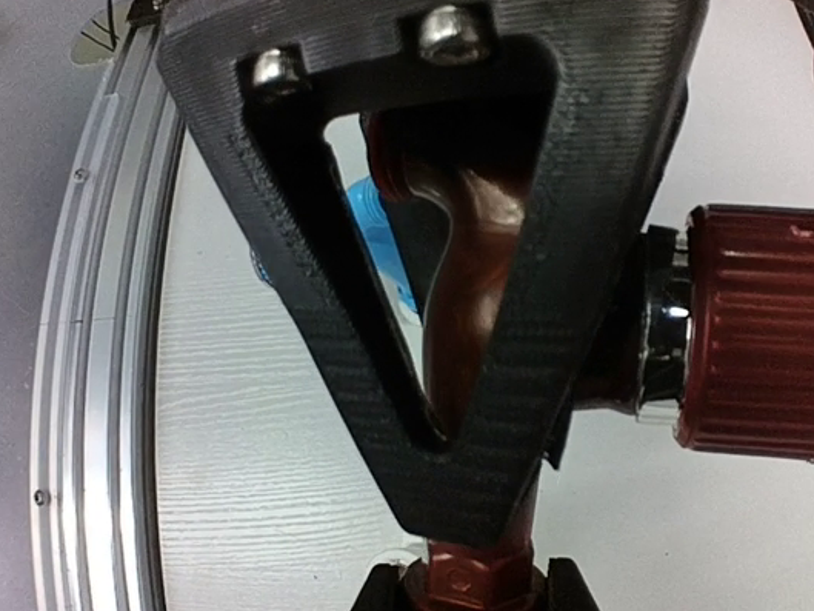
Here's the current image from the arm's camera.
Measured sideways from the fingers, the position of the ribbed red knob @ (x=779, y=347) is 0.037 m right.
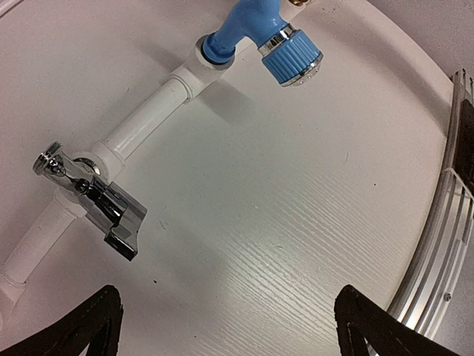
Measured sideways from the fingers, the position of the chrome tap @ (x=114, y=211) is 0.062 m left.
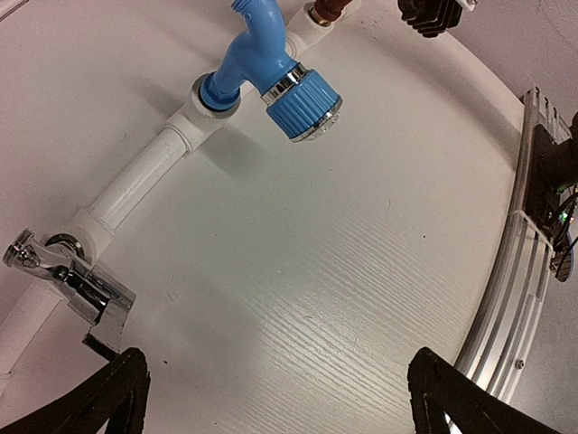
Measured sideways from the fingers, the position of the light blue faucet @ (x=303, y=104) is 0.011 m right.
